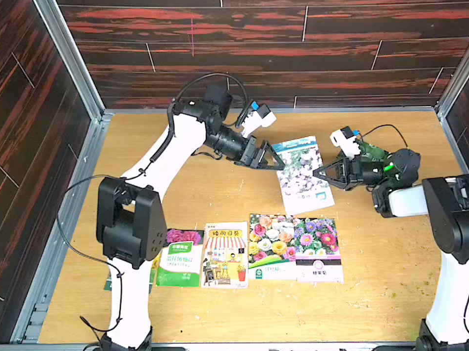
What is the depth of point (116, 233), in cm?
55.1
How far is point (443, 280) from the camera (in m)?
0.615
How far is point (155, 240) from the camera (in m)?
0.560
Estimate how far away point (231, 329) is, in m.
0.809
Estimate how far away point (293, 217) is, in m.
0.970
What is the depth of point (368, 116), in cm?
121.8
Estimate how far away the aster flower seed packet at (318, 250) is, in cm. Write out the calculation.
Physical span ≈ 11.4 cm
Edges: (295, 251), (340, 249)
Apparent span = √((340 - 295)² + (251 - 249)²) = 45 px
Focal length ≈ 360 px
Distance = focal length × physical span / apparent span = 360 × 11.4 / 45 = 91.2 cm
